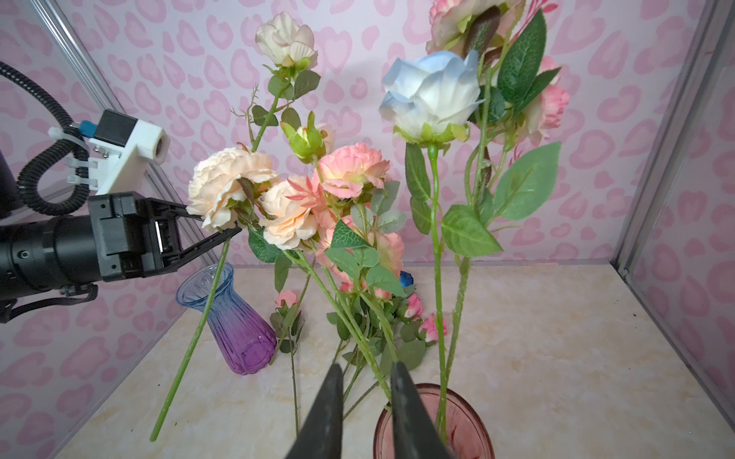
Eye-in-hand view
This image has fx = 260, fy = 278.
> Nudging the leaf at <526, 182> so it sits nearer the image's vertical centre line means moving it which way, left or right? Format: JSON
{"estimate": "left"}
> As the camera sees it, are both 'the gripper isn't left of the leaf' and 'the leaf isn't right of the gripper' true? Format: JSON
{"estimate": "no"}
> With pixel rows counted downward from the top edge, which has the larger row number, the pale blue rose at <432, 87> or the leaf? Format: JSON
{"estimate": "the leaf"}
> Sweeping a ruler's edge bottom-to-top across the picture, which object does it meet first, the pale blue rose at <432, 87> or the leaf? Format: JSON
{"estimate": "the leaf"}
